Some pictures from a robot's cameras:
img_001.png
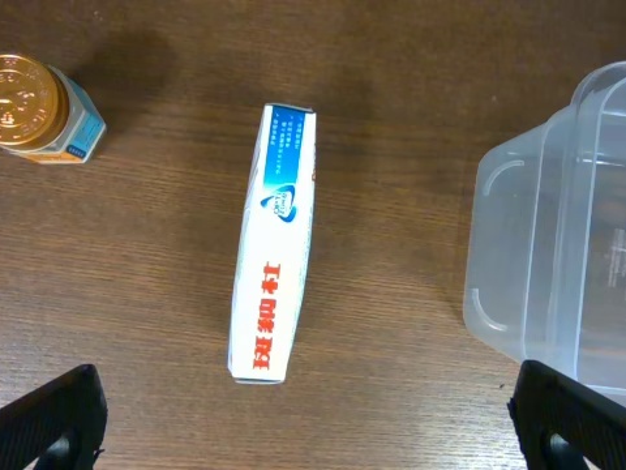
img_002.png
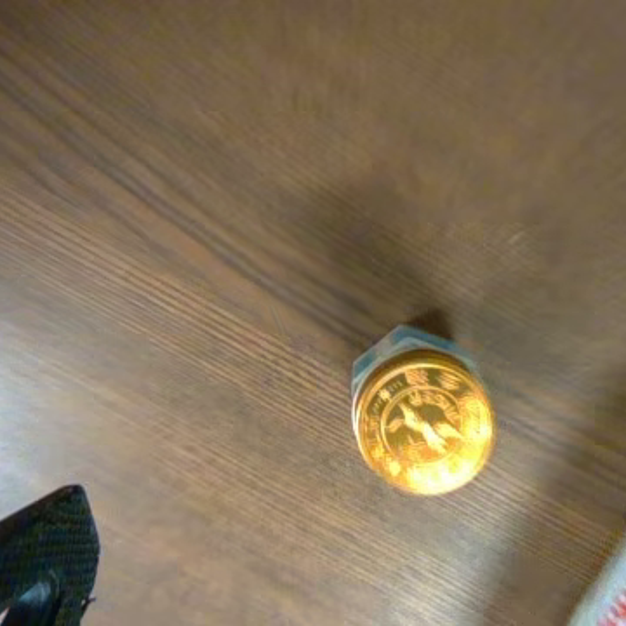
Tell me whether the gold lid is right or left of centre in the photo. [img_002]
Right.

